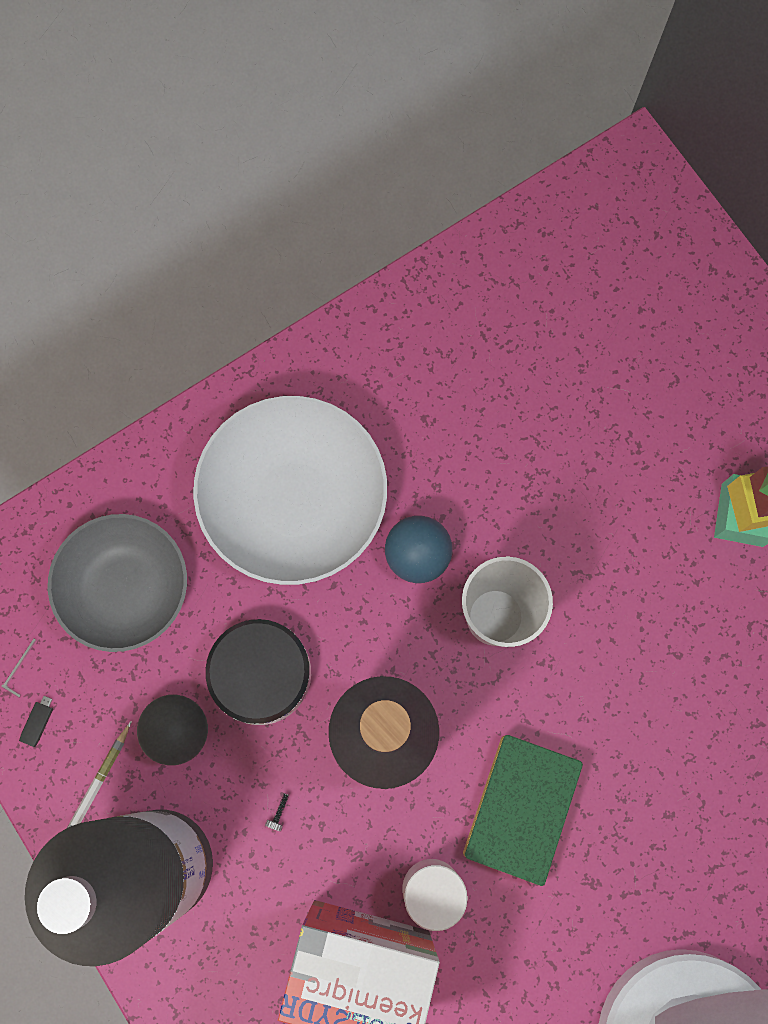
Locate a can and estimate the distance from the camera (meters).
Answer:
[258, 672], 0.994 meters

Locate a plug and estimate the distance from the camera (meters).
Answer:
(36, 722), 1.013 meters

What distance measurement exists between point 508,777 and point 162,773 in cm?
28.4

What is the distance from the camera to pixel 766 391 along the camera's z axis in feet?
3.555

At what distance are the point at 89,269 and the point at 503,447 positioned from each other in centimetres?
102.4

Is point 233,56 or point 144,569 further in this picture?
point 233,56

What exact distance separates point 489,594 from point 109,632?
0.321 meters

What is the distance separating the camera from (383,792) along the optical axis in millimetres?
1010

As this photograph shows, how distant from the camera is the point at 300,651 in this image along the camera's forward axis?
0.998 meters

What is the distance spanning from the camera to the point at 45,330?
1852mm

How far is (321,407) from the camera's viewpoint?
103.3cm

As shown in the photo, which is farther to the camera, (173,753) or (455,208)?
(455,208)

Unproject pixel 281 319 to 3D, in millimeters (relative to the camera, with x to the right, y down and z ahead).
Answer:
(-156, -292, 1858)

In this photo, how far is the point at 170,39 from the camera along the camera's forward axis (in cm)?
195.5

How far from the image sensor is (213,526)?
102.2 centimetres

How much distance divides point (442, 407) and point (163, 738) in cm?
37.0

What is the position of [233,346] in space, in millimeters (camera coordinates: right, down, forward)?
(-227, -250, 1849)

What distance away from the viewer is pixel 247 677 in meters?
0.993
